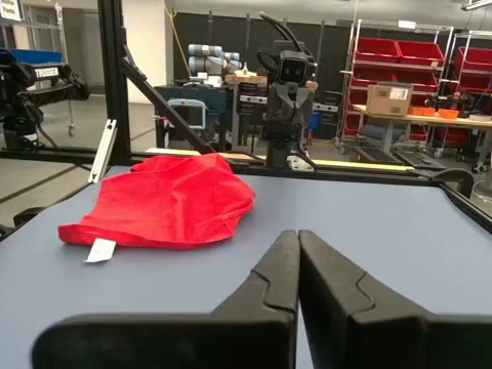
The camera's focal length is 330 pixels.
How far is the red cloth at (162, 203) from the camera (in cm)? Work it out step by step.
Real span ≈ 23.5 cm
Edges: (95, 206), (253, 199)
Span in the image = √((253 − 95)² + (206 − 199)²) = 158 px
Distance = focal length × real span ÷ span in the image = 330 × 23.5 ÷ 158 = 49.1 cm
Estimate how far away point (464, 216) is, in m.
0.60
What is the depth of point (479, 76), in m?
3.81
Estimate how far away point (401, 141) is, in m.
3.62
